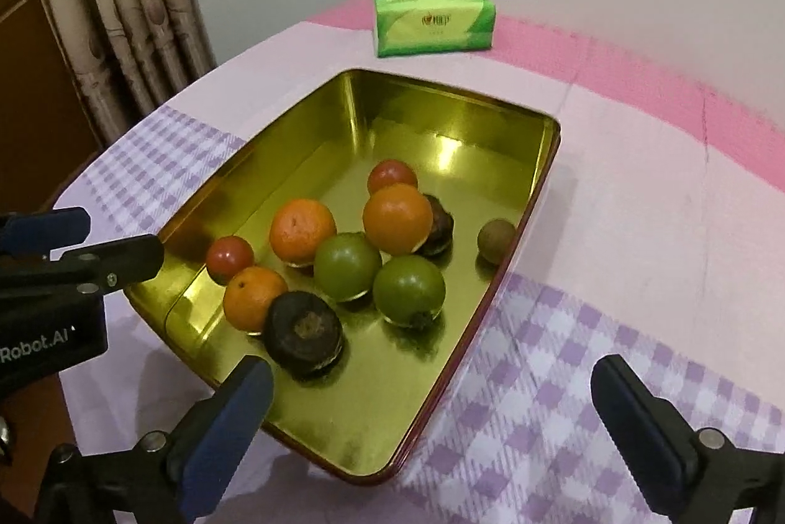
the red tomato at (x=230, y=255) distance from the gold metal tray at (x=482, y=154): 18.2 cm
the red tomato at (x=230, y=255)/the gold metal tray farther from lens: the gold metal tray
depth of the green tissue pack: 35.0 cm
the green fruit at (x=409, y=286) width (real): 3.3 cm
